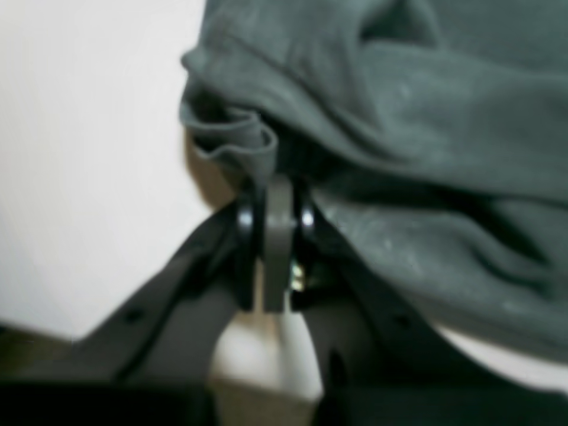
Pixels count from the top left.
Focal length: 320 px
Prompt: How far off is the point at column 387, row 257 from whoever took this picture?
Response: approx. 0.129 m

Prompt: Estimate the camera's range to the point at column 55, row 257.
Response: approx. 0.142 m

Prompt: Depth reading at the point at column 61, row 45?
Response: approx. 0.122 m

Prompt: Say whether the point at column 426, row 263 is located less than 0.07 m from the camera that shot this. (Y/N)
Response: N

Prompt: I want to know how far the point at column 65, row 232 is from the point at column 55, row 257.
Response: approx. 0.014 m

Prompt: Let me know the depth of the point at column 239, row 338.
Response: approx. 0.144 m

